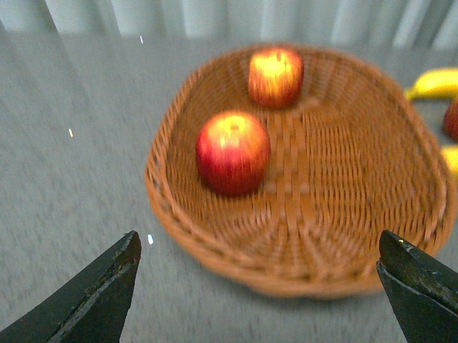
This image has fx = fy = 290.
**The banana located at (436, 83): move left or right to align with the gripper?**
left

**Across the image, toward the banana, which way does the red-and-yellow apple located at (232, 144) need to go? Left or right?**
right

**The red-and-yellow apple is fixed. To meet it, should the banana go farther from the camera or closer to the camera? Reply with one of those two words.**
closer

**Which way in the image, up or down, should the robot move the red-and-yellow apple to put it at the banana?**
up

